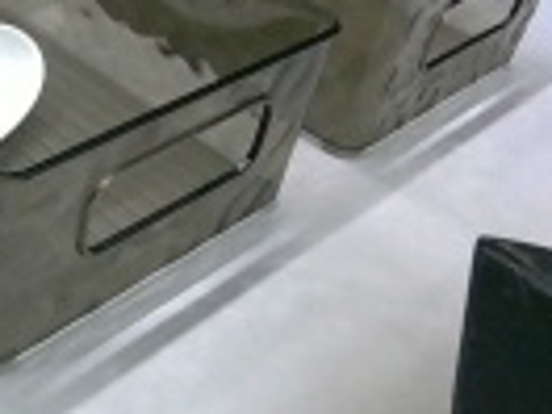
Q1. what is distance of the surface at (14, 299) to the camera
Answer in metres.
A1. Approximately 0.247 metres.

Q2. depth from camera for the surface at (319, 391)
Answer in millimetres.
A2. The camera is 292 millimetres from the surface at (319, 391).

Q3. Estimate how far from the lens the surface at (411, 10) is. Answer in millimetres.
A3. About 355 millimetres from the camera.

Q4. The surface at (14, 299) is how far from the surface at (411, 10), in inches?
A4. Straight line: 7.5 inches.

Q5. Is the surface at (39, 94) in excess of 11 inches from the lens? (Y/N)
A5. Y.

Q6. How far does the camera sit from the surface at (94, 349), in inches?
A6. It's 11.0 inches away.

